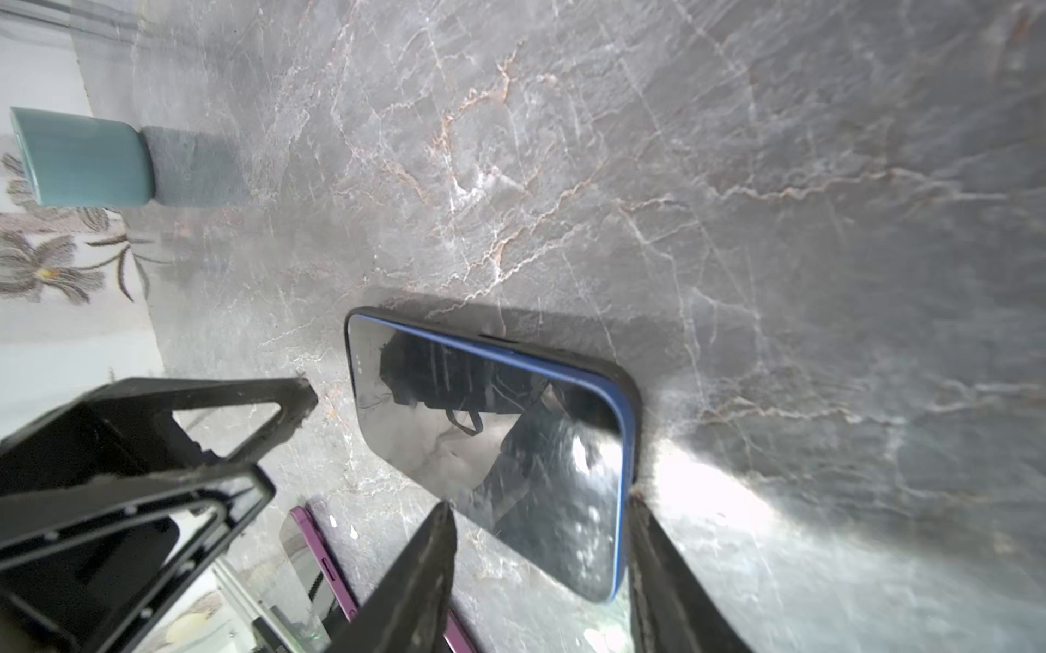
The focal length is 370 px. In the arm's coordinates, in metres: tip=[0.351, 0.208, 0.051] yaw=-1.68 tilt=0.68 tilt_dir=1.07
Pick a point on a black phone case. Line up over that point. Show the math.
Black phone case: at (635, 407)
Where the gripper would land: (581, 471)
Gap right in the image ≈ 0.013 m
Gap up in the image ≈ 0.020 m
Image right, in the arm's axes = (cos(yaw), sin(yaw)) = (cos(-1.68), sin(-1.68)) = (-0.109, -0.994)
Image up, in the arm's axes = (-sin(yaw), cos(yaw)) = (0.994, -0.109)
Move = gap right × image right + gap up × image up = 0.013 × (-0.109, -0.994) + 0.020 × (0.994, -0.109) = (0.018, -0.015) m
New position = tip + move = (0.351, 0.208) + (0.018, -0.015) = (0.369, 0.193) m
Distance to move = √(0.018² + (-0.015)²) = 0.023 m
Lined up before the move (within 0.02 m)? 0.023 ≥ 0.02, so no
